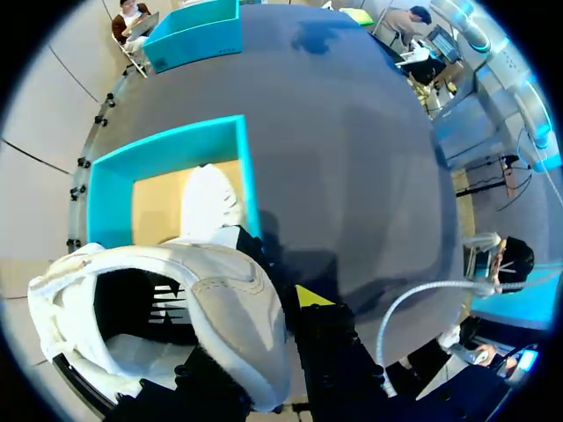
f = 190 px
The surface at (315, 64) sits 42.7 cm from the camera.
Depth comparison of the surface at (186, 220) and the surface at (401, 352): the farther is the surface at (401, 352).
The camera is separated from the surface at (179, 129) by 22.0 cm.
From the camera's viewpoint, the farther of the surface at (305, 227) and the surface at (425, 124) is the surface at (425, 124).
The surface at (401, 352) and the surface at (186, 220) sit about 63.1 cm from each other.
